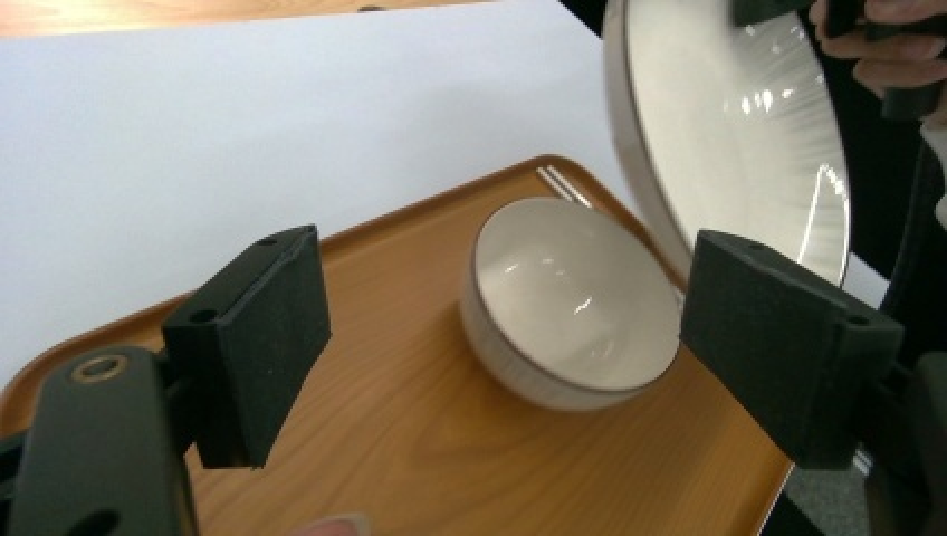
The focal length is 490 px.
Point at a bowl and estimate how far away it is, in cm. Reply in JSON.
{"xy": [570, 313], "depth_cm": 27.9}
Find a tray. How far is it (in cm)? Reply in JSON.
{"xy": [412, 445], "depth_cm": 23.2}
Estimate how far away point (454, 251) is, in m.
0.31
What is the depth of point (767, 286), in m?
0.08
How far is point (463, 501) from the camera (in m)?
0.23
